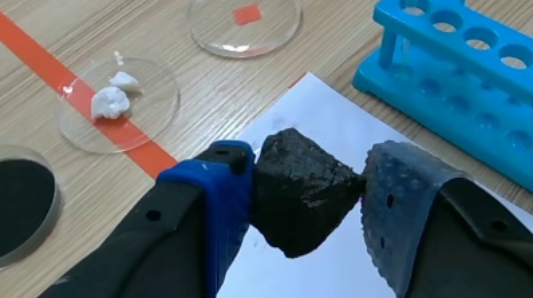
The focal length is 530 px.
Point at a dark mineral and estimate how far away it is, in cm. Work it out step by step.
Position in the image: (306, 191)
Endpoints: (264, 236), (324, 152)
Apparent size = sqrt((324 - 264)**2 + (236 - 152)**2) = 103 px
Real size ~ 2.8 cm
Distance from the camera = focal length * real size / apparent size = 530 * 2.8 / 103 = 14.4 cm
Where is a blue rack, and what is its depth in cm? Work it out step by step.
Position in the image: (476, 98)
Endpoints: (460, 146), (524, 34)
Apparent size = sqrt((524 - 460)**2 + (146 - 34)**2) = 129 px
Real size ~ 7.6 cm
Distance from the camera = focal length * real size / apparent size = 530 * 7.6 / 129 = 31.2 cm
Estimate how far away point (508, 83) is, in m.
0.282
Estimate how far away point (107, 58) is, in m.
0.422
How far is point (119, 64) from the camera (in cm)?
41.6
